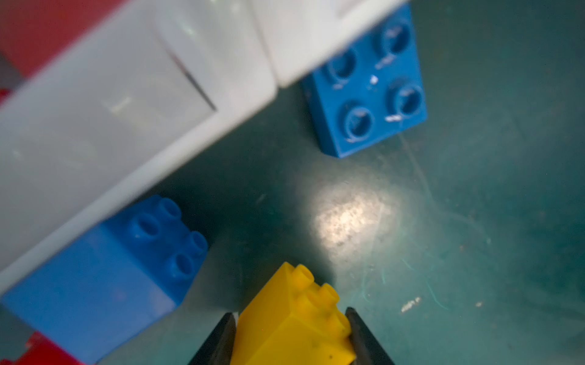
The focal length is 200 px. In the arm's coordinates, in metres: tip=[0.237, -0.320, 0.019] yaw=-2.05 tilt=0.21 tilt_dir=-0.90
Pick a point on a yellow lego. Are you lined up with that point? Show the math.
Yellow lego: at (293, 328)
Spot straight below the gripper: (287, 311)
Error right in the image ≈ 0.000 m
Error up in the image ≈ 0.015 m (as if seen from straight overhead; perspective puts the point's pixel below the landing spot)
Image right, in the arm's axes = (cos(yaw), sin(yaw)) = (cos(-2.05), sin(-2.05)) = (-0.461, -0.887)
Image up, in the arm's axes = (-sin(yaw), cos(yaw)) = (0.887, -0.461)
Move = error right * image right + error up * image up = 0.000 * (-0.461, -0.887) + 0.015 * (0.887, -0.461) = (0.013, -0.007) m
New position = tip + move = (0.237, -0.320) + (0.013, -0.007) = (0.250, -0.327) m
Distance to move = sqrt(0.013^2 + (-0.007)^2) = 0.015 m
Lined up (within 0.02 m)? 0.015 < 0.02, so yes
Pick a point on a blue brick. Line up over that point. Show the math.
Blue brick: at (118, 279)
Spot straight below the gripper: (287, 311)
Error right in the image ≈ -0.051 m
Error up in the image ≈ 0.035 m
Image right, in the arm's axes = (cos(yaw), sin(yaw)) = (cos(-2.05), sin(-2.05)) = (-0.461, -0.887)
Image up, in the arm's axes = (-sin(yaw), cos(yaw)) = (0.887, -0.461)
Move = error right * image right + error up * image up = -0.051 * (-0.461, -0.887) + 0.035 * (0.887, -0.461) = (0.055, 0.029) m
New position = tip + move = (0.237, -0.320) + (0.055, 0.029) = (0.292, -0.291) m
Distance to move = sqrt(0.055^2 + 0.029^2) = 0.062 m
Already lined up (within 0.02 m)? 0.062 >= 0.02, so no
